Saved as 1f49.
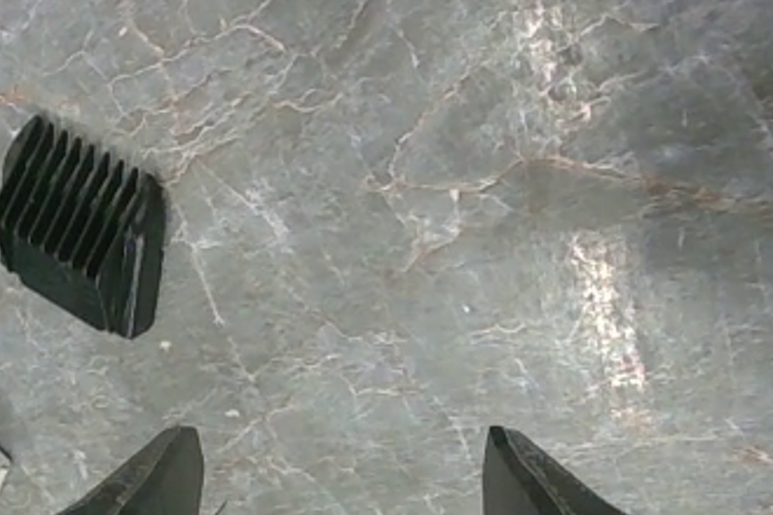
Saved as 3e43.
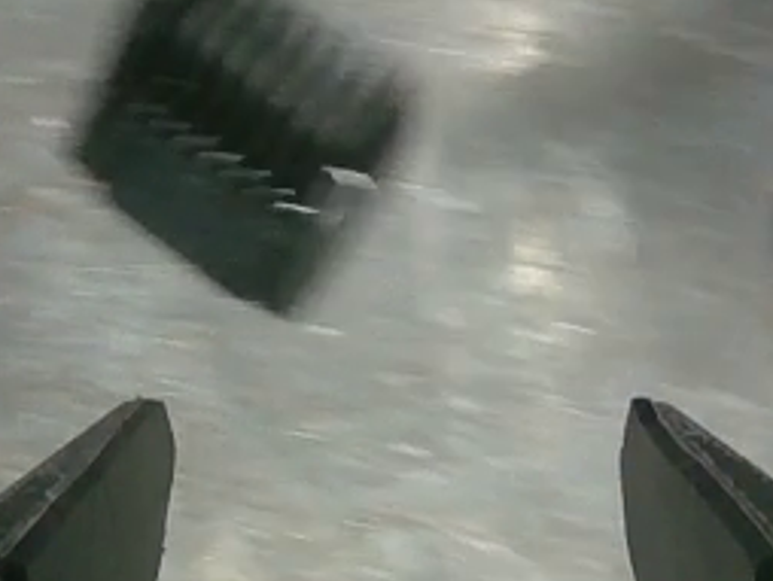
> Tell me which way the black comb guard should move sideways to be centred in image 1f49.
right
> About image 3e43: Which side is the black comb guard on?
left
